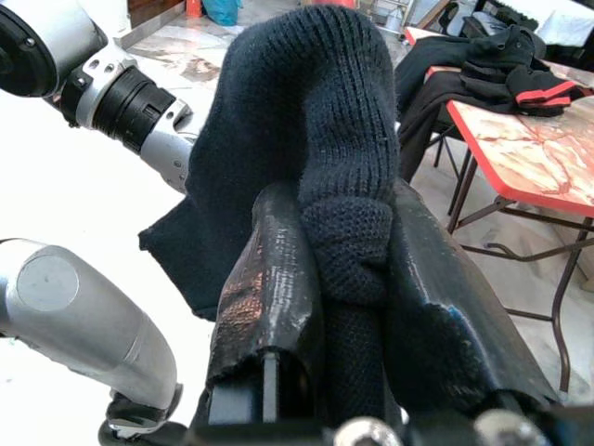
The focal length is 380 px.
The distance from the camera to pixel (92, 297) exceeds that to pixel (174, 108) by 76 mm.
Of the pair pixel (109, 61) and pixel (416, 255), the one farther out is pixel (109, 61).
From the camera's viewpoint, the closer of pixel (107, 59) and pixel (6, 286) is pixel (107, 59).
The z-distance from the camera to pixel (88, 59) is 255 mm.
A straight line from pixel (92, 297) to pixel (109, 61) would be 214 mm long.
